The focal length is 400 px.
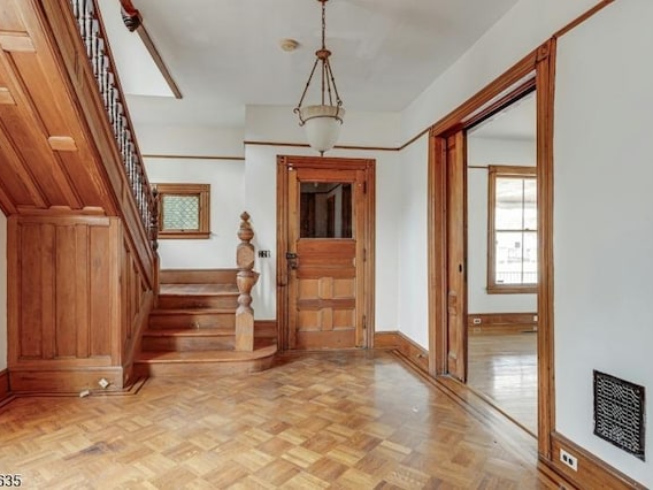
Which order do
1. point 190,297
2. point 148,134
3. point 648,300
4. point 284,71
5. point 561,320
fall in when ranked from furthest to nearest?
point 148,134
point 190,297
point 284,71
point 561,320
point 648,300

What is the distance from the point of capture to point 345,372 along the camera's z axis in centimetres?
393

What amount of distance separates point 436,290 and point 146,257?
9.85ft

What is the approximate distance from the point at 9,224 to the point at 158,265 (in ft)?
4.75

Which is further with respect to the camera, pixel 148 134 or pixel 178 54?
pixel 148 134

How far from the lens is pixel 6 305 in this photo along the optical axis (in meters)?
3.27

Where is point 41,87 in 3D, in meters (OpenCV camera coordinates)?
(-1.67, -0.92, 2.35)

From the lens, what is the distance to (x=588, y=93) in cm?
203

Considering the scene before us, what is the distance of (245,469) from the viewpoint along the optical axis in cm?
220

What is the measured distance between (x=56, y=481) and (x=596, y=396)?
279 centimetres

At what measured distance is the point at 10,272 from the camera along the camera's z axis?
329 centimetres

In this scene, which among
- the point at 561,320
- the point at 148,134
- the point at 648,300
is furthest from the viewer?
the point at 148,134

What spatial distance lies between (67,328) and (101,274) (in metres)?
0.53

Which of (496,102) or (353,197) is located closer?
(496,102)

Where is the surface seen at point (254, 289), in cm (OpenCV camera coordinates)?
(-84, 52, 466)

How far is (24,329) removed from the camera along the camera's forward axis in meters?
3.34

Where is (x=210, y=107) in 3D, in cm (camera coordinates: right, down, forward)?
(-140, -167, 484)

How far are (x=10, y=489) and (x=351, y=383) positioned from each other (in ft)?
7.91

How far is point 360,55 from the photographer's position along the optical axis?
3.42 metres

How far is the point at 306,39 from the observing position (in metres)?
3.15

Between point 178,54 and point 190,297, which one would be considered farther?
point 190,297

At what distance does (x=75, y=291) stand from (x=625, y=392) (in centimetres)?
385

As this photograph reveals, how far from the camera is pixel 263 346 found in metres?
4.23
